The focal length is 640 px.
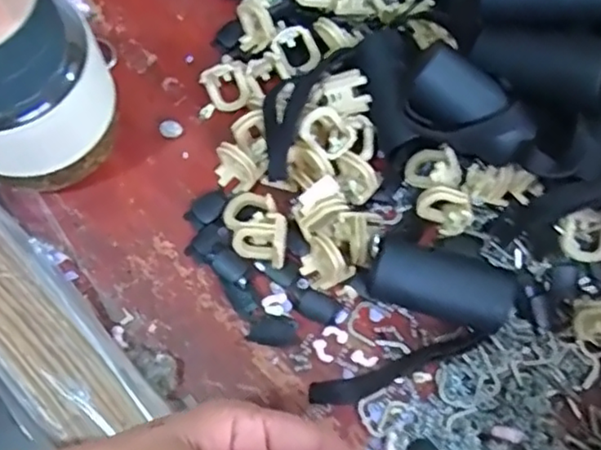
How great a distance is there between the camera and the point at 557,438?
0.285m

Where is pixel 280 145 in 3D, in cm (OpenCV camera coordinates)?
(-0.9, -3.7, 29.8)

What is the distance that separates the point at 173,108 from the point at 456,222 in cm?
16.0

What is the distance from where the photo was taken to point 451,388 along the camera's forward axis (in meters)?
0.290

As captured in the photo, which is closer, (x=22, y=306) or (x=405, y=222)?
(x=22, y=306)

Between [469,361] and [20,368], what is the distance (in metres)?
0.202

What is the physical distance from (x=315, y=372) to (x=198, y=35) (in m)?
0.197

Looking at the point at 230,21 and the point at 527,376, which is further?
the point at 230,21

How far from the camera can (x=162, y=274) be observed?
0.311 meters

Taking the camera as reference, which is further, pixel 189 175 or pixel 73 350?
pixel 189 175

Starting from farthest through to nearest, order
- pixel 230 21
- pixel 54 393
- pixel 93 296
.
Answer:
pixel 230 21 → pixel 93 296 → pixel 54 393

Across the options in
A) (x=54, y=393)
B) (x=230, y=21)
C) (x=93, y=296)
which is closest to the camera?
(x=54, y=393)

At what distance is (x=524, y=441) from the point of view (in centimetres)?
27.6

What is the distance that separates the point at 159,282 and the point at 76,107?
0.091 metres

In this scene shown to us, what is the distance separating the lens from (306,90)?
1.019ft

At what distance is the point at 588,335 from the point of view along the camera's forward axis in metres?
0.296

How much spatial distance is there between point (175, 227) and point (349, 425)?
12.7cm

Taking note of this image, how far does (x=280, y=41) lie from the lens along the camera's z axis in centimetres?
33.5

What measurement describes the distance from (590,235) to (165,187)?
0.692 feet

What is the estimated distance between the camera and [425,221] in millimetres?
320

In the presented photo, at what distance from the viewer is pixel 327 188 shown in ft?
0.987

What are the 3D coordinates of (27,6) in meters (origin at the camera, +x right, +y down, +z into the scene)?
(-0.099, -0.079, 0.230)

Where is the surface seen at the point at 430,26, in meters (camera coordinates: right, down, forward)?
(0.067, -0.102, 0.326)
